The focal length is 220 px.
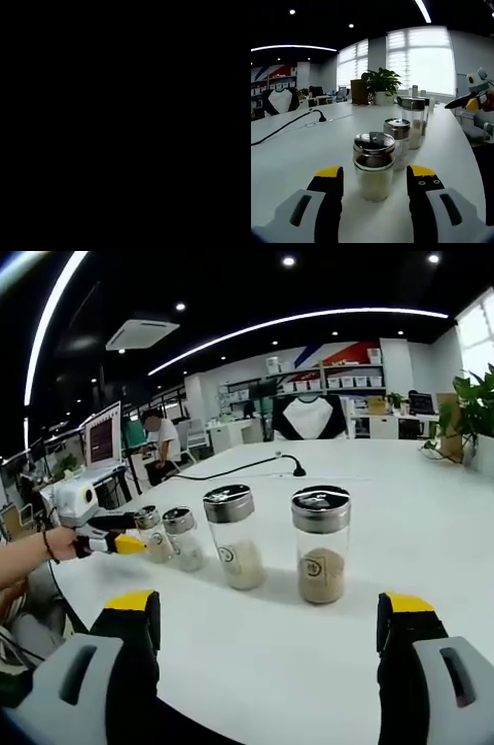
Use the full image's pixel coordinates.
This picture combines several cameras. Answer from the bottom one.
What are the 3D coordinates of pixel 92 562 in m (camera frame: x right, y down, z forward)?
(-0.334, 0.135, 0.362)

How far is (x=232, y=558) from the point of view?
237 mm

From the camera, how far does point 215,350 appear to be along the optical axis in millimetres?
4811

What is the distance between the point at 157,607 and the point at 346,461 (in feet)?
2.30

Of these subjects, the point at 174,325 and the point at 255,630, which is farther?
the point at 174,325

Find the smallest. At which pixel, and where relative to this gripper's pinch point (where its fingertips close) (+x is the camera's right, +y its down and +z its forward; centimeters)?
[150, 531], offset (-17.8, -0.2, 19.3)

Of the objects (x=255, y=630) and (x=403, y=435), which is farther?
(x=403, y=435)

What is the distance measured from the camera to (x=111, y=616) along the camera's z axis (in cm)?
7.0

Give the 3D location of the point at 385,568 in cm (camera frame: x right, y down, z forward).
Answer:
(17.6, 9.2, 22.8)

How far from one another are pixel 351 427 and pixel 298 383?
2.84 meters

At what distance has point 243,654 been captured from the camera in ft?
0.56

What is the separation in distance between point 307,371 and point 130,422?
4.34 metres

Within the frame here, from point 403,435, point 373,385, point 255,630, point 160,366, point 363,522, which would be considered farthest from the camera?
point 160,366

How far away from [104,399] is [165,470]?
1.62 meters

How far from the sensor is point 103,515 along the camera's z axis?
332 mm

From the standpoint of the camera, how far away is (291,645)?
0.17 m

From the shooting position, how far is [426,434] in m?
2.68

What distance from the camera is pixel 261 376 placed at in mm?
5054
